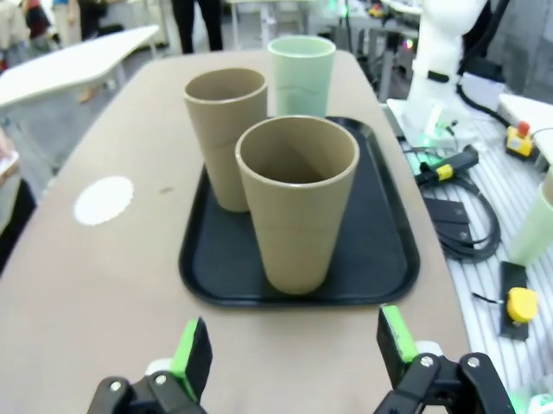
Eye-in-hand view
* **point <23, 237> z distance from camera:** 37 cm
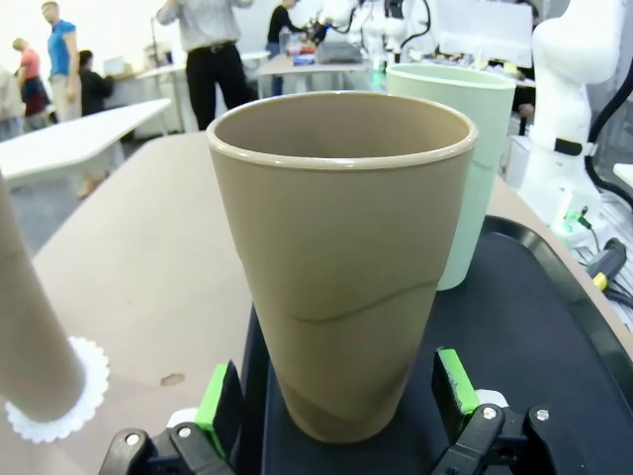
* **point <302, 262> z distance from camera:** 9 cm
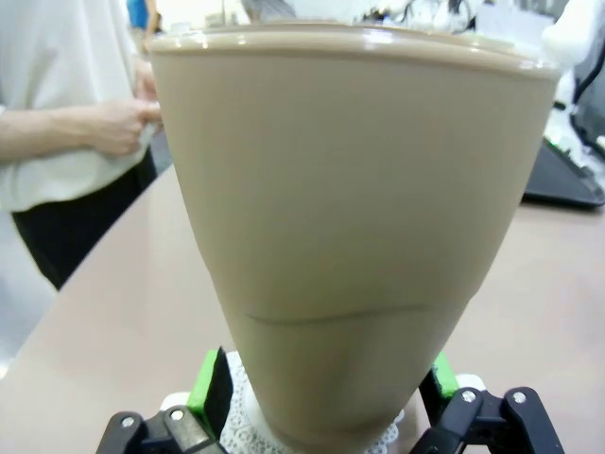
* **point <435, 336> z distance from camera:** 8 cm
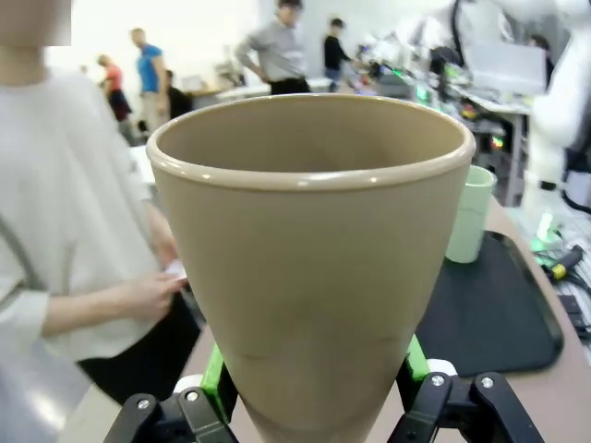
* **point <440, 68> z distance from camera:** 79 cm
